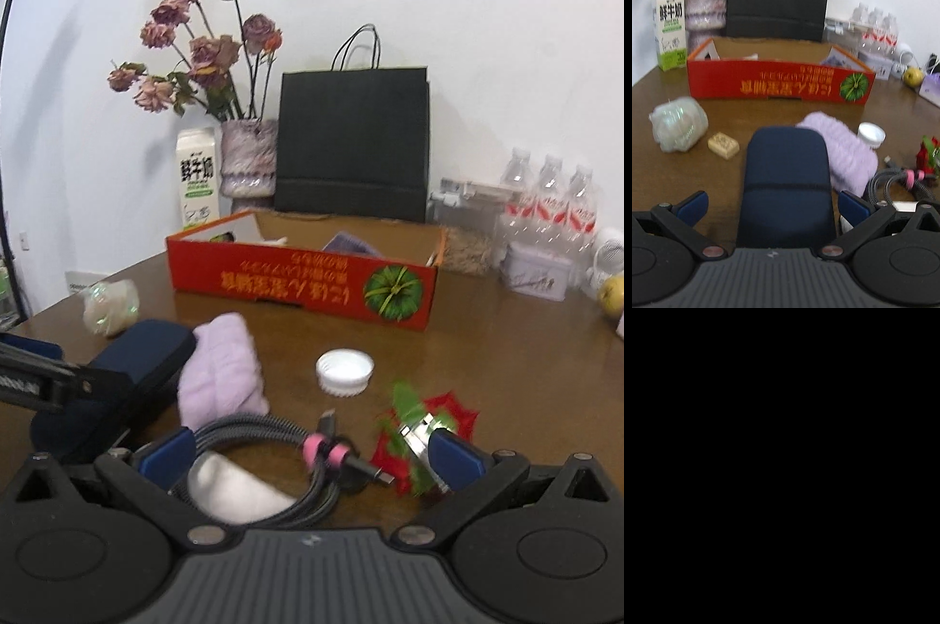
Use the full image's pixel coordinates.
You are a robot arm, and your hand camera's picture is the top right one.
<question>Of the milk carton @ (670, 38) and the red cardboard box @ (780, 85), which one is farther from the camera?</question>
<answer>The milk carton</answer>
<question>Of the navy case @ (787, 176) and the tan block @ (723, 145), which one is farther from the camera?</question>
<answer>The tan block</answer>
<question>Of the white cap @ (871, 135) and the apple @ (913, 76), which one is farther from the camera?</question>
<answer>The apple</answer>
